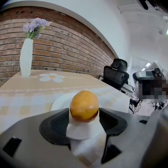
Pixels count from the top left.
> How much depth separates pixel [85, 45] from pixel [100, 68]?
The distance from the camera to pixel [100, 68] minus the distance to pixel [85, 45] comes out to 47.5 cm.
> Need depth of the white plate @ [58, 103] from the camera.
Measured from the camera, the white plate @ [58, 103] is 12.9 cm away.
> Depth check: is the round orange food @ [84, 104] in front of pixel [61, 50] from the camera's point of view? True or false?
True.
